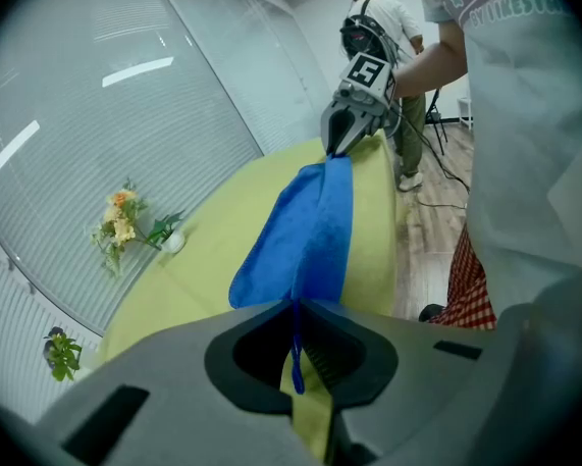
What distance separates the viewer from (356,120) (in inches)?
8.87

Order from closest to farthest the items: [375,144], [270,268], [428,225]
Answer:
[270,268], [375,144], [428,225]

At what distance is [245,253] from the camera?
21.8cm

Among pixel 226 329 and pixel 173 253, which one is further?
pixel 173 253

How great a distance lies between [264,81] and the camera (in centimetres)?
77.1

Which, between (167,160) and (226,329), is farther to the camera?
(167,160)

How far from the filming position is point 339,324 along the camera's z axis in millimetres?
70

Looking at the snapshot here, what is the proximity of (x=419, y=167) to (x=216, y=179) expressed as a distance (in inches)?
72.53

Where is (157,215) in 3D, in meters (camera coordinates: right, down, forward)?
(-0.467, -0.054, 0.437)

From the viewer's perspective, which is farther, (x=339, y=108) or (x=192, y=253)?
(x=192, y=253)

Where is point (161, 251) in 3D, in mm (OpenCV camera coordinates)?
(-417, 65, 412)

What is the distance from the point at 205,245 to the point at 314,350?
283 mm

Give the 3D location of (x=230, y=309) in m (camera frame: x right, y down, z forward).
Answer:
(-0.068, 0.088, 0.161)

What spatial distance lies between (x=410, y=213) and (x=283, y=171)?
1095mm

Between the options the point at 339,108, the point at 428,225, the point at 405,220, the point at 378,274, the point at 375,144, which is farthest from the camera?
the point at 405,220

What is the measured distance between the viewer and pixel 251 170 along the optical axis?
0.570 m

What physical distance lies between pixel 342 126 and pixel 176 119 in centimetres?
63.0

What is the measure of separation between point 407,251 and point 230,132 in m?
1.210

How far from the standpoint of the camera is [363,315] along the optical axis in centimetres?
7.8

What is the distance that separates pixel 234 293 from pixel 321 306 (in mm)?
102

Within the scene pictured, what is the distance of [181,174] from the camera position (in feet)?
1.629

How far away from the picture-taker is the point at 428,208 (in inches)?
36.43

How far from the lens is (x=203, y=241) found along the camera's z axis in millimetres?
312
